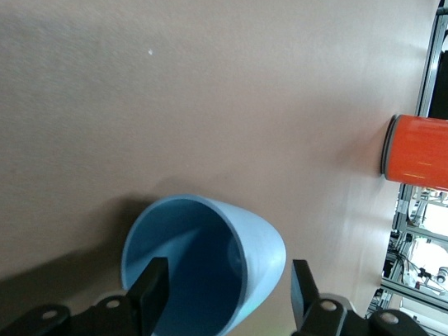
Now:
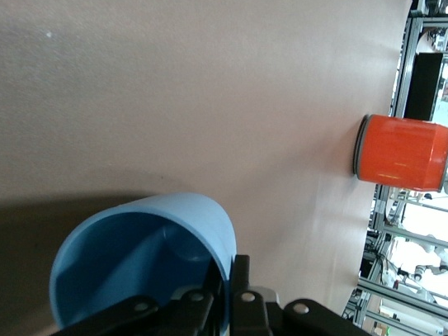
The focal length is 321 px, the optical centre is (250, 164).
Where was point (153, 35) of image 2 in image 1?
[224, 48]
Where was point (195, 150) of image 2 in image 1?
[251, 152]
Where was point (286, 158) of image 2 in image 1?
[324, 159]
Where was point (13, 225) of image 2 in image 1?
[116, 220]
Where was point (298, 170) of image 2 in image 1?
[333, 170]
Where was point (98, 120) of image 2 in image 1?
[180, 126]
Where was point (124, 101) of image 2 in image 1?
[200, 109]
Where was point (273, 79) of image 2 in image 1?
[316, 83]
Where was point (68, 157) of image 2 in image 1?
[157, 159]
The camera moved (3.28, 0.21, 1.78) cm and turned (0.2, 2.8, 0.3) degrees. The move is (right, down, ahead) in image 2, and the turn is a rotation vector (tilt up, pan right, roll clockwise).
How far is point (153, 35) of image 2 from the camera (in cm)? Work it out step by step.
Same point in image 1: (224, 48)
Lens distortion: small
Without the rotation = (224, 48) rotated by (-0.2, -2.8, -0.3) degrees = (208, 49)
Disparity in x = 208 − 153 = 55 px
Pixels from centre = 208 − 250 = -42 px
Depth = (focal length × move right − pixels from centre × move ahead) / disparity = (321 × 3.28 − (-42) × 1.78) / 55 = (1052.88 − (-74.76)) / 55 = 1127.64 / 55 = 20.5 cm
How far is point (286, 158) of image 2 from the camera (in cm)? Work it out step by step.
Same point in image 1: (324, 159)
Lens distortion: small
Without the rotation = (324, 159) rotated by (-0.2, -2.8, -0.3) degrees = (308, 160)
Disparity in x = 308 − 286 = 22 px
Pixels from centre = 308 − 250 = 58 px
Depth = (focal length × move right − pixels from centre × move ahead) / disparity = (321 × 3.28 − 58 × 1.78) / 22 = (1052.88 − 103.24) / 22 = 949.64 / 22 = 43.2 cm
